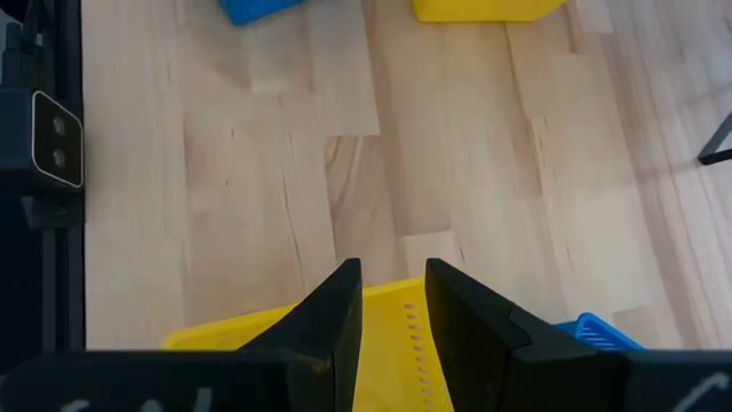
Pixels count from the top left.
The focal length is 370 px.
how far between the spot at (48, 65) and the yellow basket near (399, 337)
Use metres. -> About 0.280 meters
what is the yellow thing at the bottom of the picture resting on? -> the wooden surface
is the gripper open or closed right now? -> the gripper is open, with a gap between its two fingers.
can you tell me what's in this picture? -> a robot gripper with black fingers is above a wooden surface with yellow and blue plastic items around it, seen from above.
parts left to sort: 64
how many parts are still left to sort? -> 64 parts
